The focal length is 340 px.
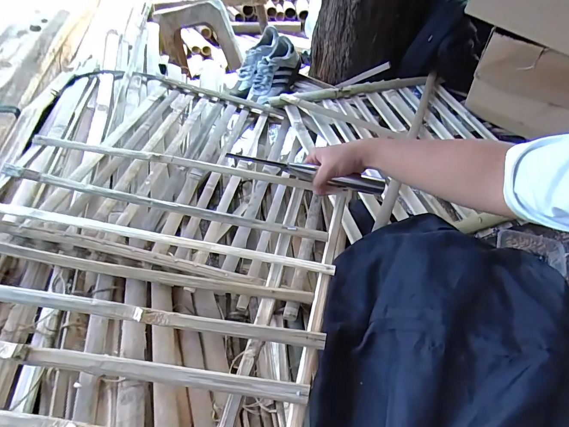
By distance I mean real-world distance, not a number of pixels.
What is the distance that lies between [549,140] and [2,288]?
26.45 inches

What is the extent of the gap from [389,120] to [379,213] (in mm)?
340

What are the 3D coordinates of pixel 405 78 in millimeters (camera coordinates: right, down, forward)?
(341, -377, 922)

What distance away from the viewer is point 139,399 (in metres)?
0.444

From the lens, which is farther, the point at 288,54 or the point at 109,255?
the point at 288,54

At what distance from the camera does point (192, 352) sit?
502 mm

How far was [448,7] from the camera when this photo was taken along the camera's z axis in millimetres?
877

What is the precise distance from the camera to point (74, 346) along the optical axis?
492 millimetres

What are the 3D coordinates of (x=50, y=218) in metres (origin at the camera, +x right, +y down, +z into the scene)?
(-0.333, 0.007, 0.514)

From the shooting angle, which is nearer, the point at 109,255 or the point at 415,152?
the point at 415,152

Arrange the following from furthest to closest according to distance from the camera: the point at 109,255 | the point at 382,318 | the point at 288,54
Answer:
1. the point at 288,54
2. the point at 109,255
3. the point at 382,318

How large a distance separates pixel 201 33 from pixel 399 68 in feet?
6.804

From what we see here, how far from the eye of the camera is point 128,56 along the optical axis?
942 mm

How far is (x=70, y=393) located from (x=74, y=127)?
1.763ft

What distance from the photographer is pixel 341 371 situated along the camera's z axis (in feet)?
1.431

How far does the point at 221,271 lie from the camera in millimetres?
536

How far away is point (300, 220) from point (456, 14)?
749 millimetres

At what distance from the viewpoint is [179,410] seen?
45.1 centimetres

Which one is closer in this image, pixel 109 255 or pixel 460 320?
pixel 460 320

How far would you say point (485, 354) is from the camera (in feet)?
1.178

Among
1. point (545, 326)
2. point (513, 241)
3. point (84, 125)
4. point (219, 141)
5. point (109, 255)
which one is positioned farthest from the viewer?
point (219, 141)

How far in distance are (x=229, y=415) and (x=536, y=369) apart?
337 millimetres

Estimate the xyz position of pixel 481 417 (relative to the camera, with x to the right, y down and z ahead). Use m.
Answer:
(0.198, 0.204, 0.324)
